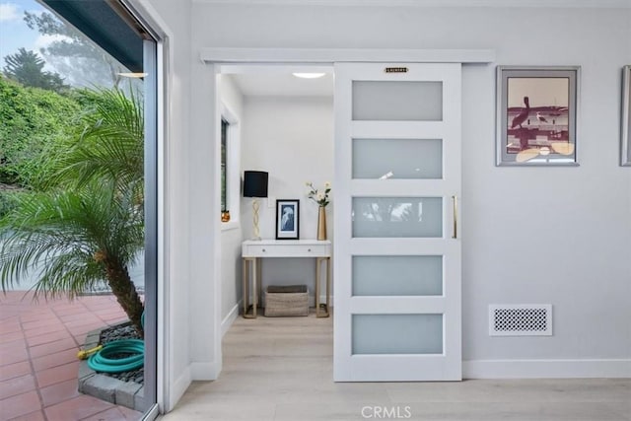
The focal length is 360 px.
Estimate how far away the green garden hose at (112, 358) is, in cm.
190.1
